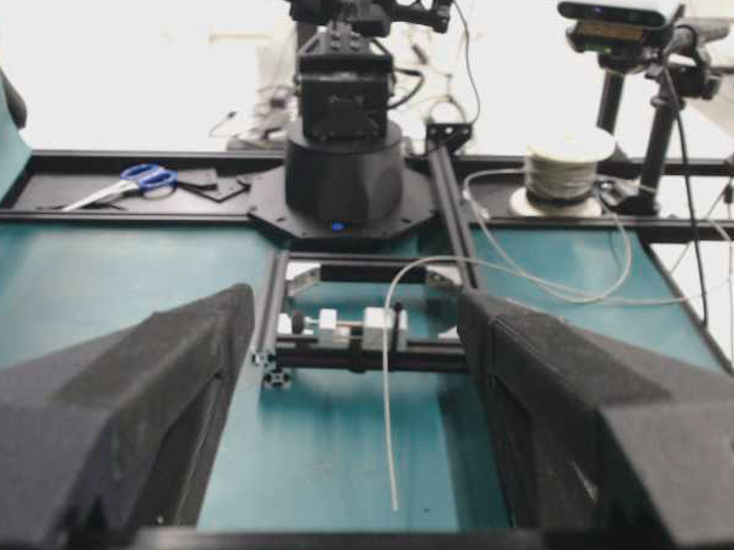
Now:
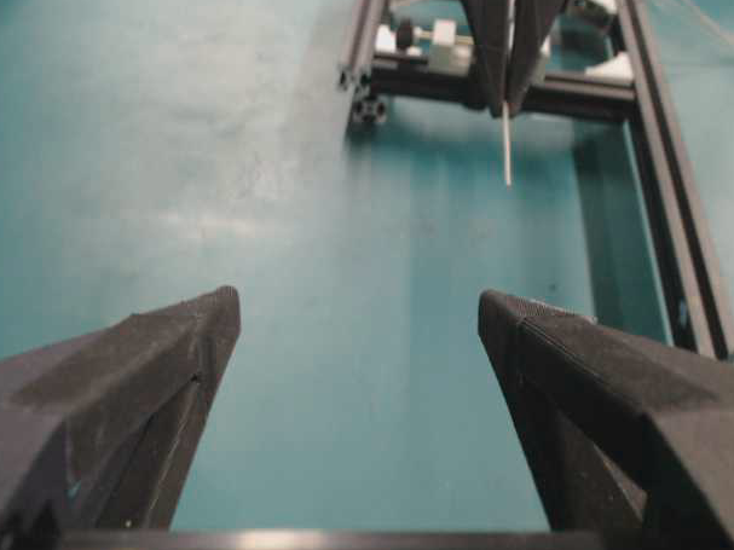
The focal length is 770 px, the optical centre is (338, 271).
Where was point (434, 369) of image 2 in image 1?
out of view
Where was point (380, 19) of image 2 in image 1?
[280, 308]
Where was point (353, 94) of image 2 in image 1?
[263, 369]
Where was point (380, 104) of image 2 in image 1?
[285, 374]
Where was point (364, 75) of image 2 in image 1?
[270, 354]
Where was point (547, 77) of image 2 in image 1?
[409, 344]
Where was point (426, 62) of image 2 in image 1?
[316, 340]
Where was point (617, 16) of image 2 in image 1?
[462, 287]
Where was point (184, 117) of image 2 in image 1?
hidden
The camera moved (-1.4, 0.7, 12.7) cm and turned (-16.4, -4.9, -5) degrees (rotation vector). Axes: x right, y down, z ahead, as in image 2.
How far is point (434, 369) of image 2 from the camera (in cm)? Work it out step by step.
In image 1: out of view, so can't triangulate
Estimated depth: about 34.3 cm
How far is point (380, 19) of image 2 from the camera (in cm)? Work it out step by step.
In image 1: (280, 308)
Lens distortion: small
Without the rotation = (280, 308) rotated by (16.4, 4.9, 5) degrees = (352, 82)
Parallax in y = 82 - 19 = 63 px
Pixels from centre = 82 - 271 = -189 px
Depth = (focal length * move down - pixels from centre * move ahead) / parallax = (770 * 0.7 - (-189) * 12.7) / 63 = (539 - (-2400.3)) / 63 = 2939.3 / 63 = 46.7 cm
